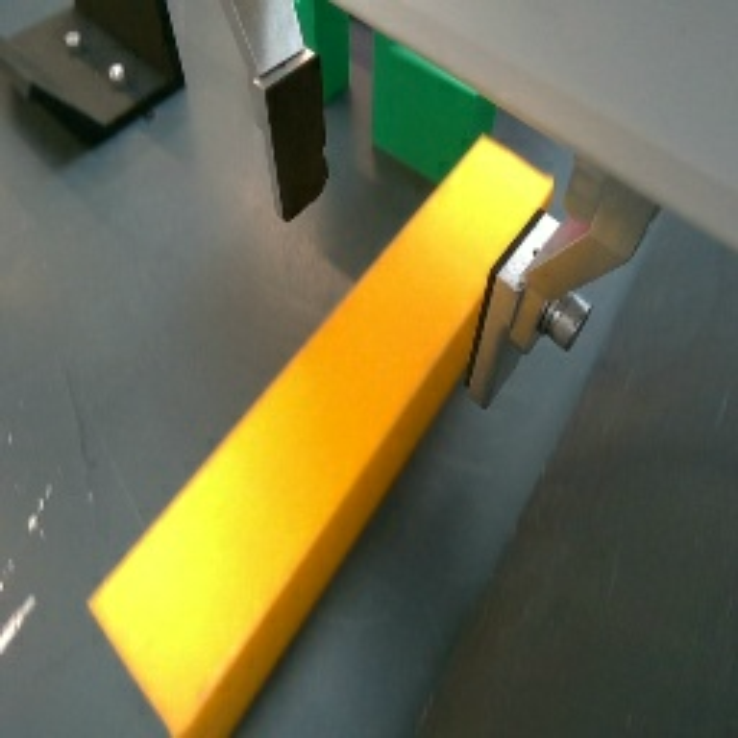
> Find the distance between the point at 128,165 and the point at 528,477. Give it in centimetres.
24.5 cm.
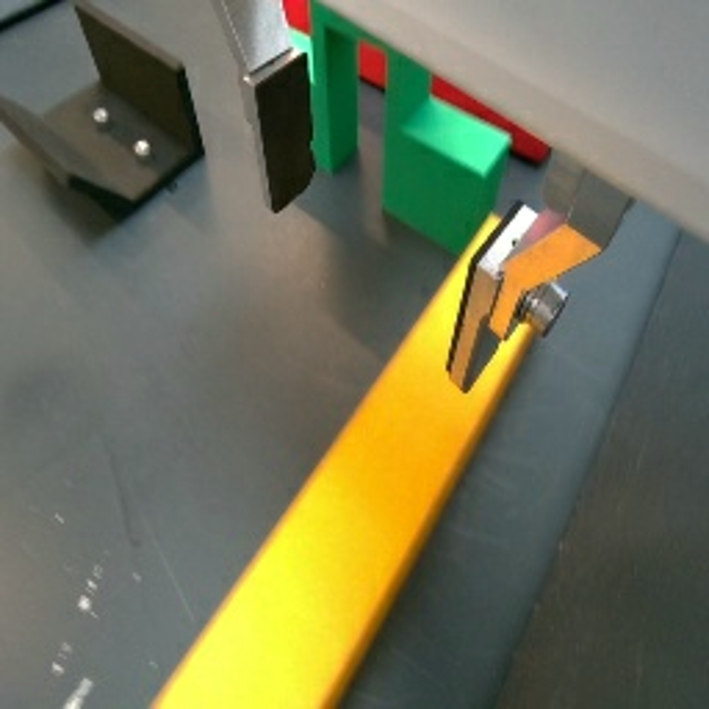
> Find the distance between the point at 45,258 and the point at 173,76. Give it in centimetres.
11.4 cm.
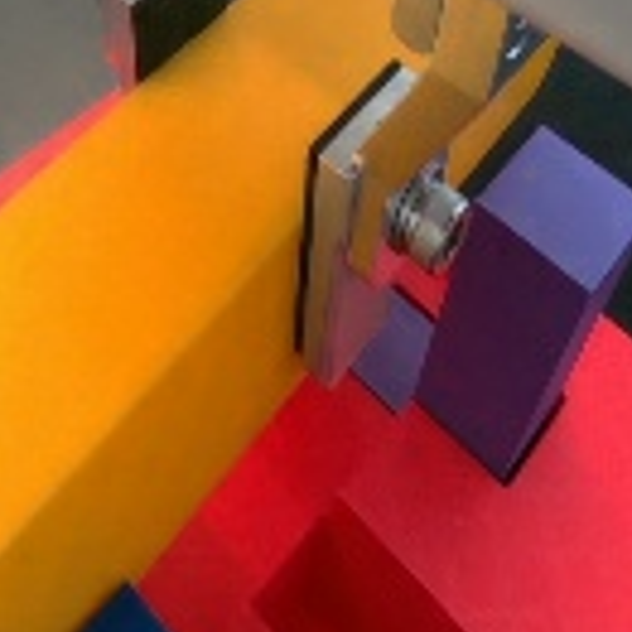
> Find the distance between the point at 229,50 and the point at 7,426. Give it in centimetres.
6.9 cm.
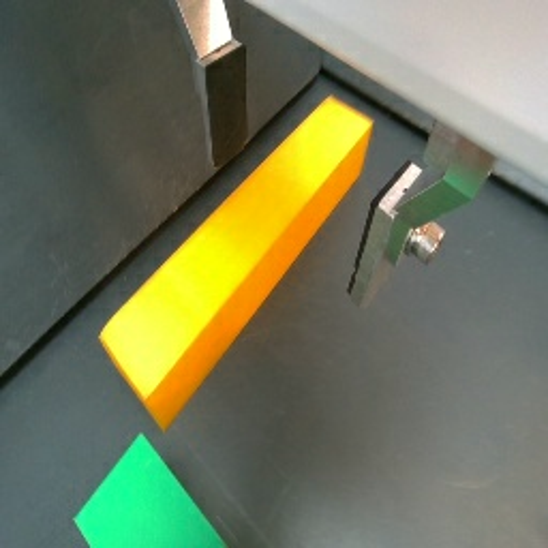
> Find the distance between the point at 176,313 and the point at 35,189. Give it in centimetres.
9.9 cm.
